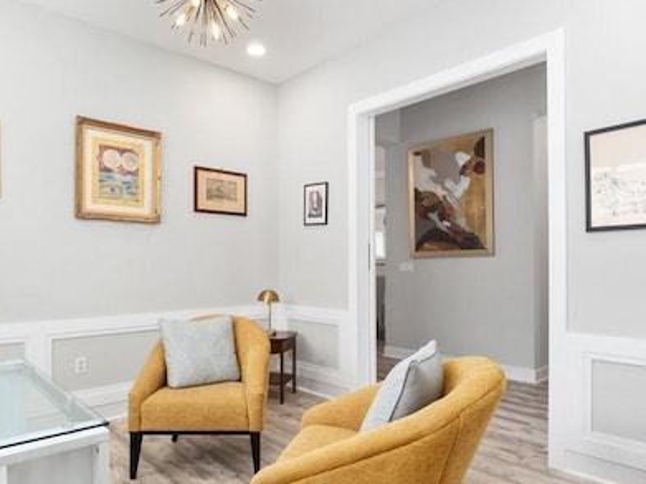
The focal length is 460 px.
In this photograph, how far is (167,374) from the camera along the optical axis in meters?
2.63

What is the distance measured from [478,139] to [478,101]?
389mm

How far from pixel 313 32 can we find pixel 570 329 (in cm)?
270

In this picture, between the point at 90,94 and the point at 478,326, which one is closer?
the point at 90,94

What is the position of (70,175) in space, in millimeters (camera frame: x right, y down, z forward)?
(-1793, -461, 3237)

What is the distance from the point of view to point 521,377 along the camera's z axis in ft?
14.7

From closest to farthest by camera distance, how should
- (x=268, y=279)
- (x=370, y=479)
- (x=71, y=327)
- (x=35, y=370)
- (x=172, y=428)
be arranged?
(x=370, y=479)
(x=35, y=370)
(x=172, y=428)
(x=71, y=327)
(x=268, y=279)

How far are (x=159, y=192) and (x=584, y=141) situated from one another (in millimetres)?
2895

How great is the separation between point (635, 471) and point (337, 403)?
62.1 inches

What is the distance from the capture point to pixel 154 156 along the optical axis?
3.63 m

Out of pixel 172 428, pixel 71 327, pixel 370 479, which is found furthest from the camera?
pixel 71 327

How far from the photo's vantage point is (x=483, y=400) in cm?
138

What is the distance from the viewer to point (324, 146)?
4.07m

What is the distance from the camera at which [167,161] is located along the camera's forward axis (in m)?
3.74

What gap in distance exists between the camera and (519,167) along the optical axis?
454cm

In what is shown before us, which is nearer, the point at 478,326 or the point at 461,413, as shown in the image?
the point at 461,413

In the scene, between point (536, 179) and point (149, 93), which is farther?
point (536, 179)

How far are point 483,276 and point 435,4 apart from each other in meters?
2.61

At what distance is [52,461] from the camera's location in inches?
47.0

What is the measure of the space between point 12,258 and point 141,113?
143 cm

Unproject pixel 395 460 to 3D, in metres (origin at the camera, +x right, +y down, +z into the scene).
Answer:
(0.20, 0.62, 1.29)

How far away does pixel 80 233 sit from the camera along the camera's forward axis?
10.7 feet

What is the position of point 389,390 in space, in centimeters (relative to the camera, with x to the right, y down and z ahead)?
(23, 52, 160)
